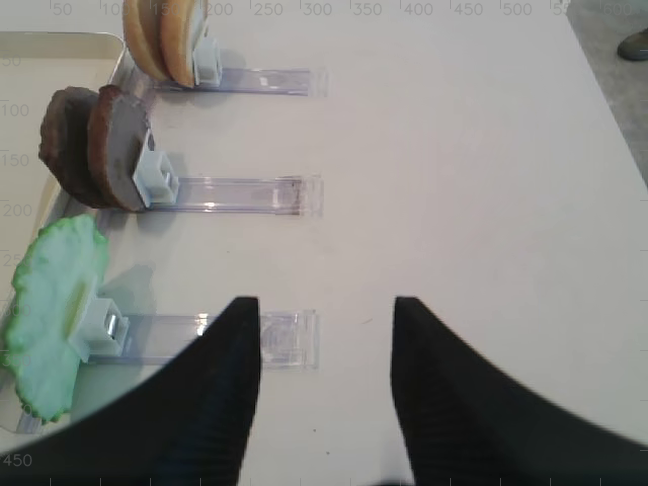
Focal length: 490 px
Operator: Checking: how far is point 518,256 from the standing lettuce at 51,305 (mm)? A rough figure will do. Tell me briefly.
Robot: Estimated: 299 millimeters.
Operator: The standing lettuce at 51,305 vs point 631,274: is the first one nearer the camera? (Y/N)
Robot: Y
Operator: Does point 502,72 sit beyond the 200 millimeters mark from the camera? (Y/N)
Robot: Y
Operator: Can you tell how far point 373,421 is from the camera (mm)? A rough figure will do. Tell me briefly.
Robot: Point 373,421 sits about 285 millimeters away.
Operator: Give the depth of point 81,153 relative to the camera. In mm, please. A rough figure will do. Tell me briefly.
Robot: 305 millimeters or so.
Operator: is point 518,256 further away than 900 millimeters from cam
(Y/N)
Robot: N
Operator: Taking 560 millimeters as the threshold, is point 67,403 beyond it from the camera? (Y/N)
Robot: N
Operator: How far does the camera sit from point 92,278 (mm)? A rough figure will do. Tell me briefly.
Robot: Looks like 288 millimeters.
